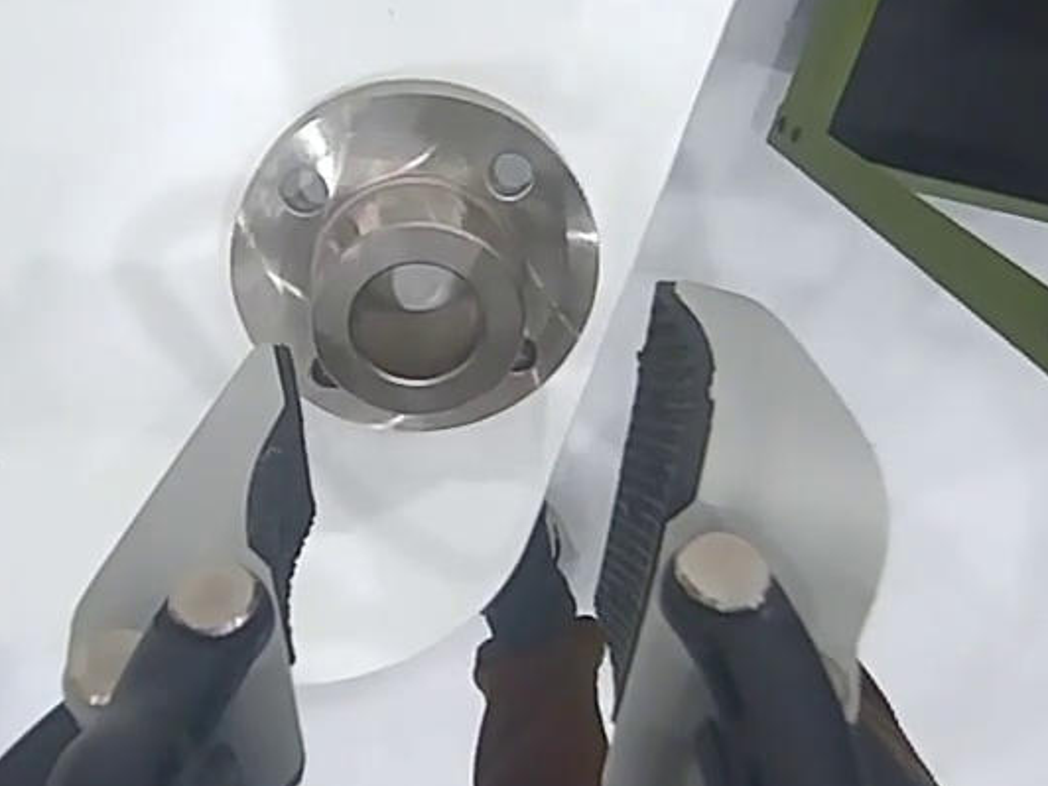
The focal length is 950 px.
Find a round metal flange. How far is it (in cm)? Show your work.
Location: (412, 235)
Edges: (294, 127), (536, 386)
Size in pixels = sqrt((536 - 294)^2 + (386 - 127)^2) = 354 px
Real size: about 5.4 cm
Distance from the camera = focal length * real size / size in pixels = 950 * 5.4 / 354 = 14.5 cm
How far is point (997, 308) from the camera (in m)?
0.418
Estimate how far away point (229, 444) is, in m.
0.109
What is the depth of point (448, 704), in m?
1.123
